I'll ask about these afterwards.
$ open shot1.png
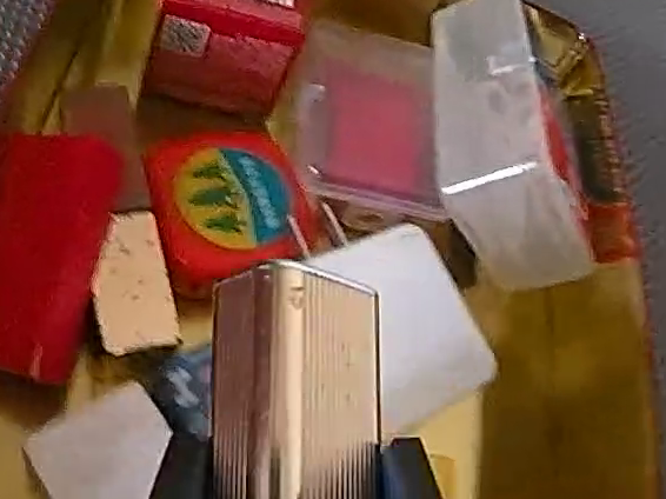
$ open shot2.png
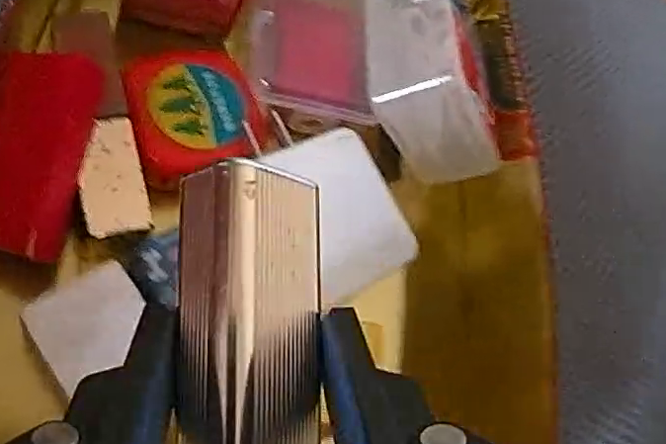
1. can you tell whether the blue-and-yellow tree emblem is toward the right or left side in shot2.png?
left
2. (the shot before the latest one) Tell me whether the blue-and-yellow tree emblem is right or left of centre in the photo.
left
